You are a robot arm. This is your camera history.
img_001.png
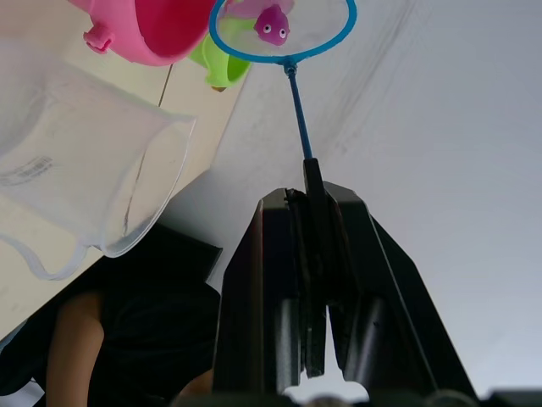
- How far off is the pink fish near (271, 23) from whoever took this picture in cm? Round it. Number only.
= 18
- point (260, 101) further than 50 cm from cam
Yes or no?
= yes
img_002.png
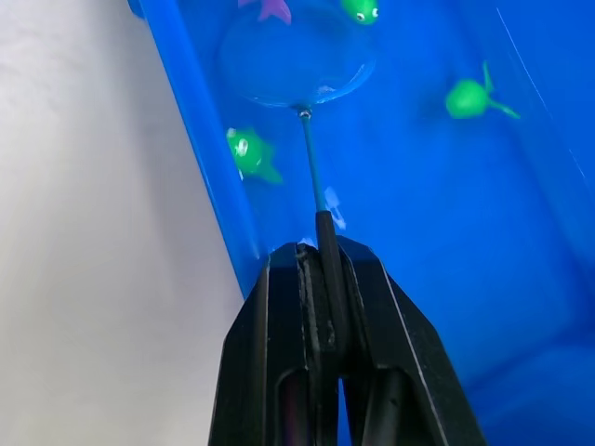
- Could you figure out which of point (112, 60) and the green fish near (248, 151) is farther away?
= point (112, 60)
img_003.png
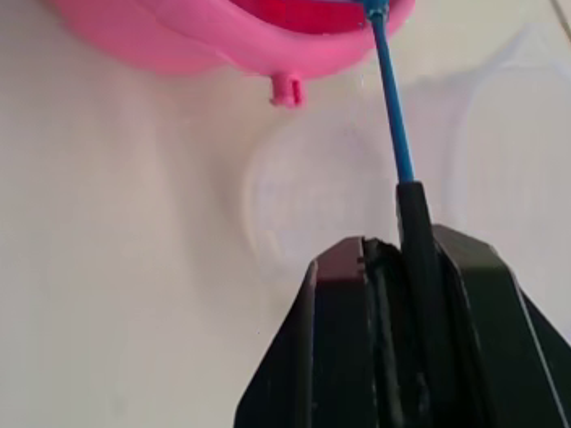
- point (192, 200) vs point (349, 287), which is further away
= point (192, 200)
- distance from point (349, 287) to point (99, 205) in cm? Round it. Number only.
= 17
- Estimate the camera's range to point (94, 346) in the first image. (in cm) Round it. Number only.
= 75
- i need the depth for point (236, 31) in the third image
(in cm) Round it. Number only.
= 17
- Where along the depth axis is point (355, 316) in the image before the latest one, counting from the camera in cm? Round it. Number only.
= 7
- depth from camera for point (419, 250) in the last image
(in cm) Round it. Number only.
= 8
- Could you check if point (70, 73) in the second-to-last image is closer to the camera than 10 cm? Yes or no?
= no
